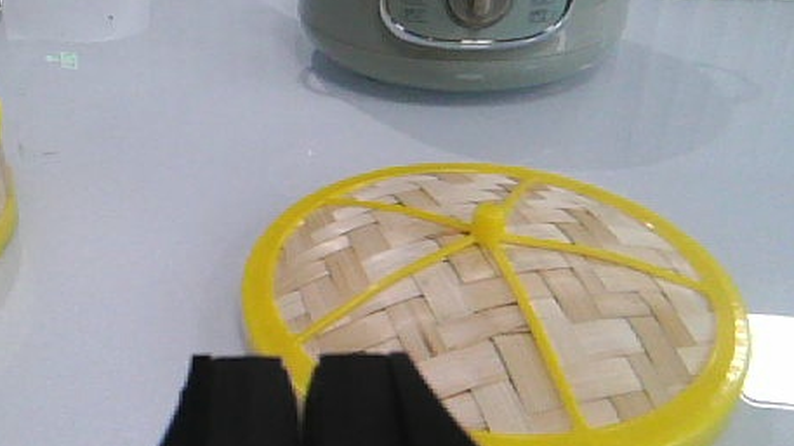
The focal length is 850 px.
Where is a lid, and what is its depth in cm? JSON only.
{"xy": [572, 328], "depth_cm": 33.7}
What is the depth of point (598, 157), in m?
0.527
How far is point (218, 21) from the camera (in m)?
0.760
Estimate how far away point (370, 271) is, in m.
0.372
